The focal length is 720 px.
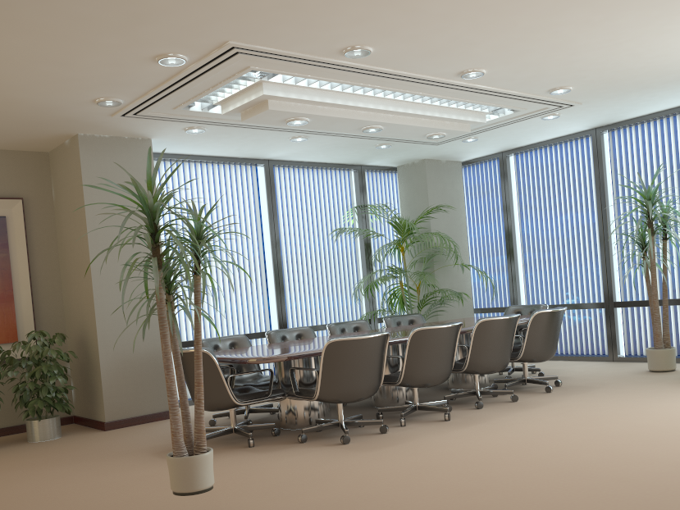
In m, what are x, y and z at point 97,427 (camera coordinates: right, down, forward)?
(-2.53, 1.80, 7.48)

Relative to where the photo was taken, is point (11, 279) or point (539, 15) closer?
point (539, 15)

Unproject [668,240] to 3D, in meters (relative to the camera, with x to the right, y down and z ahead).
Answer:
(4.01, -0.17, 8.80)

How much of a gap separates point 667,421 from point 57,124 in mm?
6026

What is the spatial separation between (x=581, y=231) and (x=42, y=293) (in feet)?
22.3

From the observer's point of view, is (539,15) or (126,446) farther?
(126,446)

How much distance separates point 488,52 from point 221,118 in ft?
9.11

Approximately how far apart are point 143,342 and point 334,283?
3378 mm

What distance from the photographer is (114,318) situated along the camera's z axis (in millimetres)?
7523

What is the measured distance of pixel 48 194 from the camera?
26.8ft

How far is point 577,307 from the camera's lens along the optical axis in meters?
9.72

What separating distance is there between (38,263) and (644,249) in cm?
677

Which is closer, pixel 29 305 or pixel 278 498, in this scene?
pixel 278 498

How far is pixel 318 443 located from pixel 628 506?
2.76 m

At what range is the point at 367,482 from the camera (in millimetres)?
4456

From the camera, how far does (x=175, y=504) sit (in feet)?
14.2

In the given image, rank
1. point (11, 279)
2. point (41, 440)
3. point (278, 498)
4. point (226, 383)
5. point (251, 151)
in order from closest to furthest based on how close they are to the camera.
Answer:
point (278, 498) < point (226, 383) < point (41, 440) < point (11, 279) < point (251, 151)

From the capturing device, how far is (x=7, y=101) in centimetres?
623

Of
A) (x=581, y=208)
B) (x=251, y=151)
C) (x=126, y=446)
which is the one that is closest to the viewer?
(x=126, y=446)

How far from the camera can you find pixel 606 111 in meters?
8.55

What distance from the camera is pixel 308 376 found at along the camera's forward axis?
256 inches

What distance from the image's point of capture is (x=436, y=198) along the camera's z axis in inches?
423

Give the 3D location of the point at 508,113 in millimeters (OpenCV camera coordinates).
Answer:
(1896, -1579, 8224)
